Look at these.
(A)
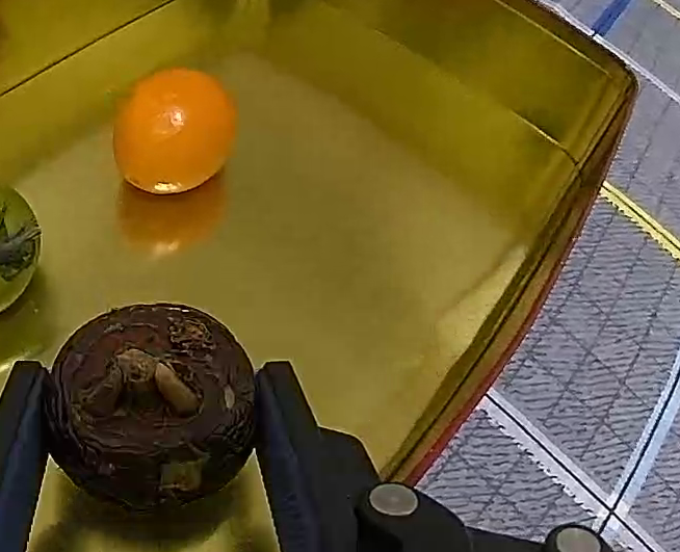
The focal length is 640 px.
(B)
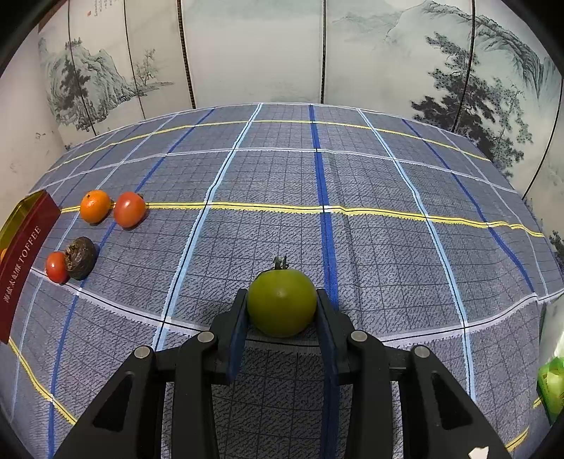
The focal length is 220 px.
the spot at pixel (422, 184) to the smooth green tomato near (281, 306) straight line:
8.5 inches.
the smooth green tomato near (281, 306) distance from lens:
3.8 inches.
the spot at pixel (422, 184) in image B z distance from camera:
8.0 inches.
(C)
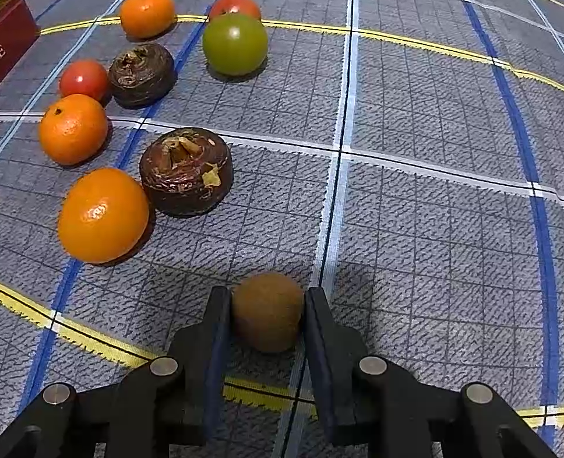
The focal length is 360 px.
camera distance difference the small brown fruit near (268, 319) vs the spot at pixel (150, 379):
1.4 inches.
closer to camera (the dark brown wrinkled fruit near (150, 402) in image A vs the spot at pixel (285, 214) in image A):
The dark brown wrinkled fruit near (150, 402) in image A.
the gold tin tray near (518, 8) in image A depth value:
8.3 inches.
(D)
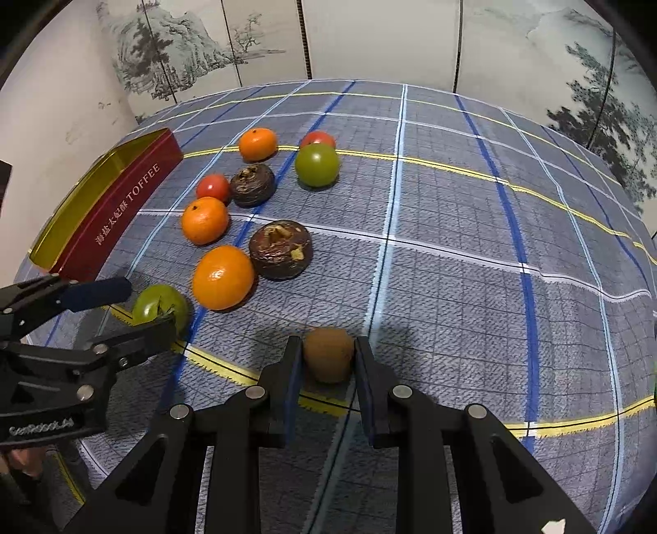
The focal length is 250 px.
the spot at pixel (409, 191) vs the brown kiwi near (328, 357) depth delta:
3.3 inches.
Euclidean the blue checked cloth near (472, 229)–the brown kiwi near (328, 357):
5.5 inches.
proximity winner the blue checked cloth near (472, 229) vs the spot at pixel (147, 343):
The spot at pixel (147, 343).
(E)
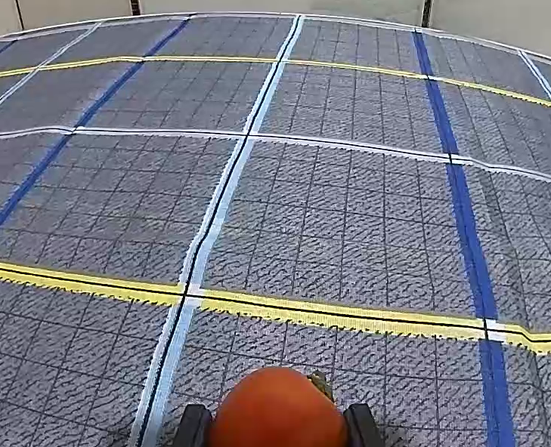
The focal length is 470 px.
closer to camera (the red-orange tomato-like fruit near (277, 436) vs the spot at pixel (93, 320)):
The red-orange tomato-like fruit near (277, 436).
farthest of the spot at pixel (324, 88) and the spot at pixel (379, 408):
The spot at pixel (324, 88).
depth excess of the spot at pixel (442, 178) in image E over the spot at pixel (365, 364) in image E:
2.9 inches.
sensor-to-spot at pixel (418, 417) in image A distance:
6.6 inches.
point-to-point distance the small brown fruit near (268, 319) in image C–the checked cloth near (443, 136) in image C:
5.1 inches.
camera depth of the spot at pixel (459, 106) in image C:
6.9 inches.
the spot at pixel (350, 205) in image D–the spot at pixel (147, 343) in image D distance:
6.4 inches.
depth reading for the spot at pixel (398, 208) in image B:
6.9 inches.
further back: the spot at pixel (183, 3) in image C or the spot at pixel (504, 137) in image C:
The spot at pixel (183, 3) in image C.
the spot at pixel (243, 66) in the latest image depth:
12.0 inches.
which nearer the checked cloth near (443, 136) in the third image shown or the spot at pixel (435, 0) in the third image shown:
The checked cloth near (443, 136) in the third image shown.
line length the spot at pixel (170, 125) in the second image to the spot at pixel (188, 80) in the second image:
18.0 inches.
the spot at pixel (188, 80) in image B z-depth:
23.5 inches.
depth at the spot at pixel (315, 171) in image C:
6.1 inches.
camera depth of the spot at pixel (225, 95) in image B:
25.7 inches.
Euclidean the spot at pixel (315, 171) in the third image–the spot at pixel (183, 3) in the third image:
7.7 inches.
